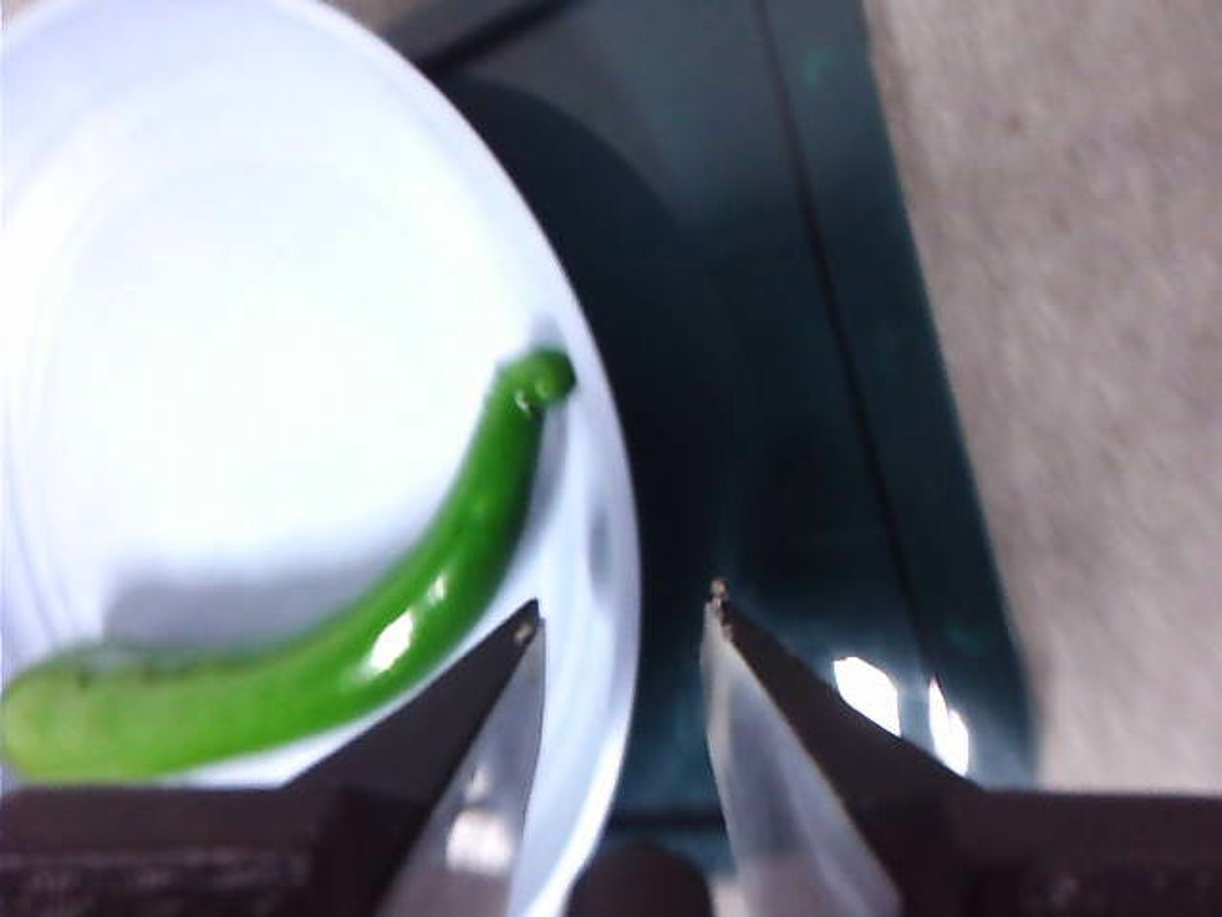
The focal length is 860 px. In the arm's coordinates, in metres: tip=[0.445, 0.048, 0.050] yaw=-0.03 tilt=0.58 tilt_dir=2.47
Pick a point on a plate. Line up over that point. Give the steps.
Plate: at (277, 268)
Where the gripper would land: (702, 625)
Gap right in the picture ≈ -0.089 m
Gap up in the picture ≈ 0.064 m
Picture right, in the arm's axes = (cos(yaw), sin(yaw)) = (cos(-0.03), sin(-0.03)) = (1.000, -0.030)
Picture up, in the arm's axes = (-sin(yaw), cos(yaw)) = (0.030, 1.000)
Move = gap right * picture right + gap up * picture up = -0.089 * (1.000, -0.030) + 0.064 * (0.030, 1.000) = (-0.087, 0.067) m
Goal = tip + move = (0.445, 0.048) + (-0.087, 0.067) = (0.358, 0.115) m
Length of the move = sqrt((-0.087)^2 + 0.067^2) = 0.110 m
Lined up already (within 0.02 m)? 0.110 >= 0.02, so no
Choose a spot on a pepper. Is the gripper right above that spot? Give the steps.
Pepper: at (104, 711)
Where the gripper would land: (702, 625)
Gap right in the picture ≈ -0.113 m
Gap up in the picture ≈ -0.024 m
Picture right, in the arm's axes = (cos(yaw), sin(yaw)) = (cos(-0.03), sin(-0.03)) = (1.000, -0.030)
Picture up, in the arm's axes = (-sin(yaw), cos(yaw)) = (0.030, 1.000)
Move = gap right * picture right + gap up * picture up = -0.113 * (1.000, -0.030) + (-0.024) * (0.030, 1.000) = (-0.114, -0.021) m
Goal = tip + move = (0.445, 0.048) + (-0.114, -0.021) = (0.331, 0.027) m
Length of the move = sqrt((-0.114)^2 + (-0.021)^2) = 0.116 m
Lined up (within 0.02 m)? 0.116 >= 0.02, so no
